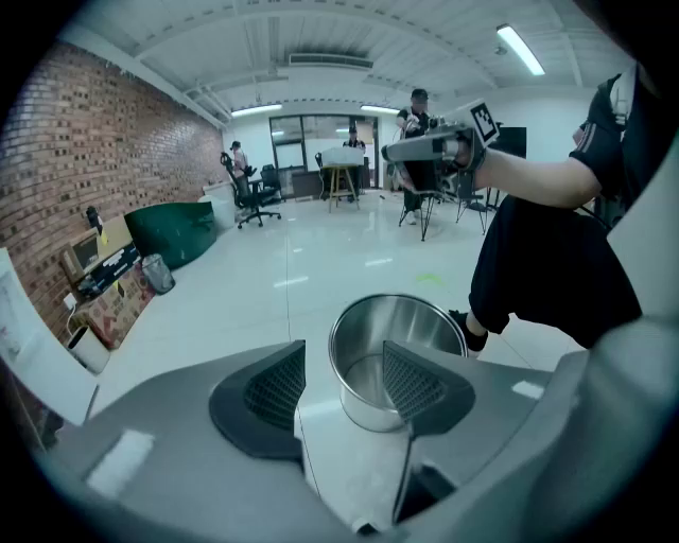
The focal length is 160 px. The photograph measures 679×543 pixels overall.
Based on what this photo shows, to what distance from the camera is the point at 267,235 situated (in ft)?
5.639

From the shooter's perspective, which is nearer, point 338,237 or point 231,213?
point 338,237

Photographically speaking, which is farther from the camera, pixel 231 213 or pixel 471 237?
pixel 231 213

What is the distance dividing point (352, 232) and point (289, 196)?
3679 mm

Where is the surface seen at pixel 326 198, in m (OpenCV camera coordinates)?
(-0.359, -1.623, 3.633)

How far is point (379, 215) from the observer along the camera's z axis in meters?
2.118

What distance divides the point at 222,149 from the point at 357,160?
3.936m

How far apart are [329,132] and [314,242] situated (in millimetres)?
4701

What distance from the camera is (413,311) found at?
0.347 metres

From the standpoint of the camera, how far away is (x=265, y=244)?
4.933 feet

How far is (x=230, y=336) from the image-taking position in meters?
0.602

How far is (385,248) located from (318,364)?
978mm

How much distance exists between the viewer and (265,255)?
1.289 m

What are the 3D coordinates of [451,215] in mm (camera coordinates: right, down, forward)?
(1673, -778, 2100)

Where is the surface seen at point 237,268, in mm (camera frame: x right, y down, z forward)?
(-810, 15, 1119)

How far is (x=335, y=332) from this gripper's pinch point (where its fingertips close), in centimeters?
19.4

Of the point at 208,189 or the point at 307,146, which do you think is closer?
the point at 208,189

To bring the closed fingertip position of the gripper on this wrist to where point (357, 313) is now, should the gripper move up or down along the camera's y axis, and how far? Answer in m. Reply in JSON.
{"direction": "down", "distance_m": 0.050}

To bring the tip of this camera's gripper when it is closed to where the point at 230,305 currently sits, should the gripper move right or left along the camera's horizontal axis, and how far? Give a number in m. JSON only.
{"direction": "left", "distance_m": 0.619}

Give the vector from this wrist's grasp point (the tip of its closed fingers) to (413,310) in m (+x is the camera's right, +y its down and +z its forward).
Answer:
(0.159, 0.048, 0.238)

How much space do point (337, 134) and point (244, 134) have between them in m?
2.772

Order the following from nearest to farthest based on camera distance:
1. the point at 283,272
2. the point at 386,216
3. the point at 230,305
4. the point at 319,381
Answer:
the point at 319,381 < the point at 230,305 < the point at 283,272 < the point at 386,216

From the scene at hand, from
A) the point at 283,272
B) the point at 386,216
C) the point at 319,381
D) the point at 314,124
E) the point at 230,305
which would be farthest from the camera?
the point at 314,124

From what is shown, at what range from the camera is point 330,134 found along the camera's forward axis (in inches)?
161.02

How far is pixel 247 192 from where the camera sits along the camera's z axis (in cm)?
204.4

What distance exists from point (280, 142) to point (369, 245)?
187.73 inches

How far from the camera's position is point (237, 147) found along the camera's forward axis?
2.550 m
